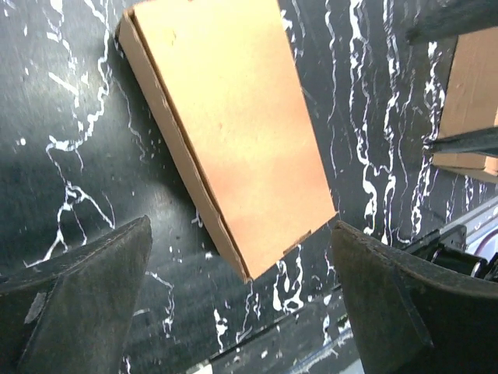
find the forward offset of the cardboard at x=212, y=61 from the fingertips along the gripper's axis
8.5 centimeters.
How far in front of the end effector tip, along its axis, is the box at x=471, y=104?
26.0 centimeters.
Please report the left/right offset of the box at x=471, y=104 from the gripper.
Right 29.9 centimeters.
Is the robot's tool lined up with the cardboard at x=212, y=61, allowing 3 centimeters of error? Write 1 for yes and 0 for no.
0
